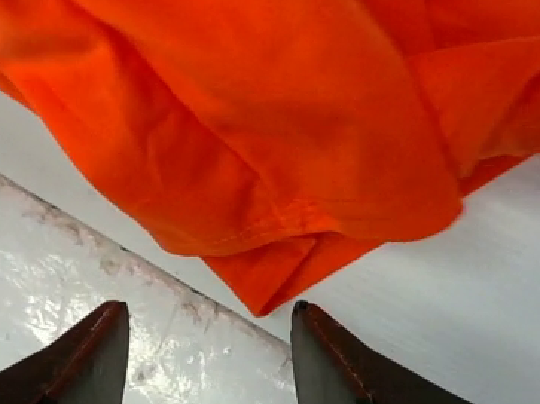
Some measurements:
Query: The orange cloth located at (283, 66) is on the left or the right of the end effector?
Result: Right.
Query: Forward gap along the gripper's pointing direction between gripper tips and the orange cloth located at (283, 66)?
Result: Approximately 2.0 inches.
